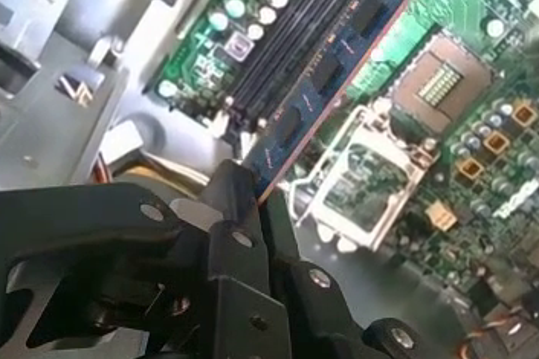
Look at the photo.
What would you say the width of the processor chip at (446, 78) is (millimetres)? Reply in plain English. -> The width of the processor chip at (446, 78) is 40 mm.
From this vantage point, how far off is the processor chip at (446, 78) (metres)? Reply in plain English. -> The camera is separated from the processor chip at (446, 78) by 0.300 m.
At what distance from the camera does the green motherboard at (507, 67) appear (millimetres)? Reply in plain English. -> The green motherboard at (507, 67) is at a depth of 298 mm.
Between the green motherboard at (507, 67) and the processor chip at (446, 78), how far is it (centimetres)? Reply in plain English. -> The direct distance between the processor chip at (446, 78) and the green motherboard at (507, 67) works out to 3.0 cm.
